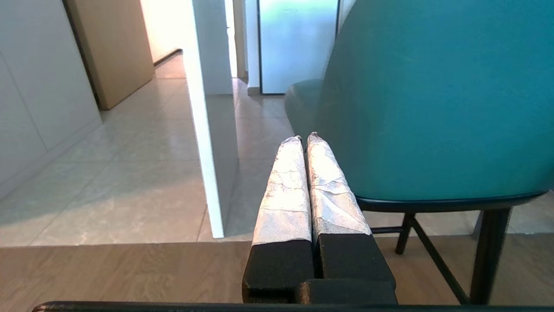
Find the depth of the spot at <535, 153>. [inches] Reply in plain English. Answer: The spot at <535, 153> appears at a camera distance of 12.9 inches.
Find the depth of the teal stool at <433, 95>. [inches] Reply in plain English. Answer: The teal stool at <433, 95> appears at a camera distance of 10.7 inches.
Find the depth of the spot at <460, 264>. [inches] Reply in plain English. Answer: The spot at <460, 264> appears at a camera distance of 38.1 inches.
